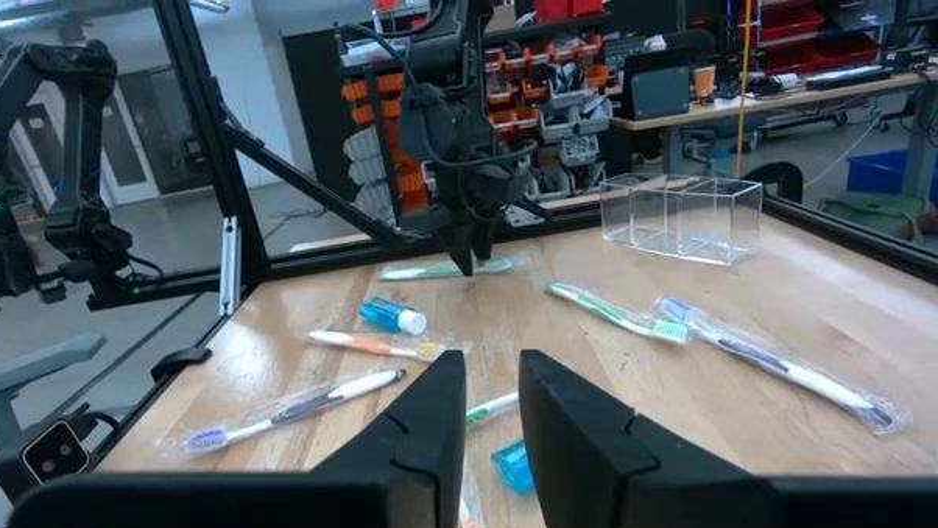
**Along the approach axis only, how far from the fingertips to the toothbrush at (212, 438)?**
23.2 centimeters

**Camera view: the toothbrush at (212, 438) left or right of the gripper?**
left

**need the TCP aimed at the toothbrush at (212, 438), camera frame up or down?**
down

